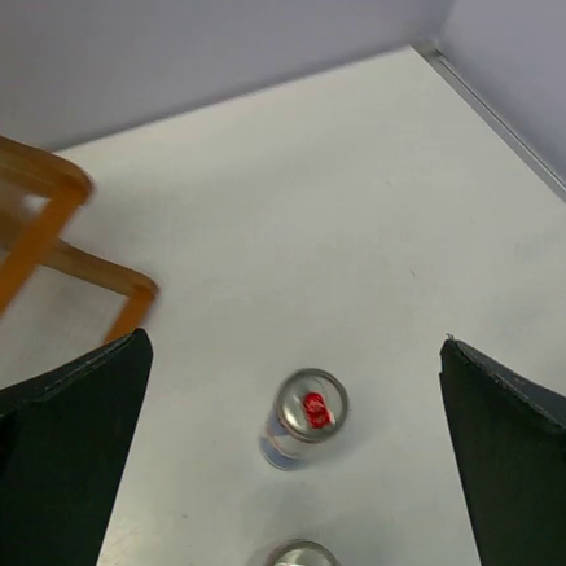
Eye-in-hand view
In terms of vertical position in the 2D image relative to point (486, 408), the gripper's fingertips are further up.
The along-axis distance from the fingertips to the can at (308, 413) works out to 7.5 centimeters.
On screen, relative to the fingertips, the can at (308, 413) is lower.
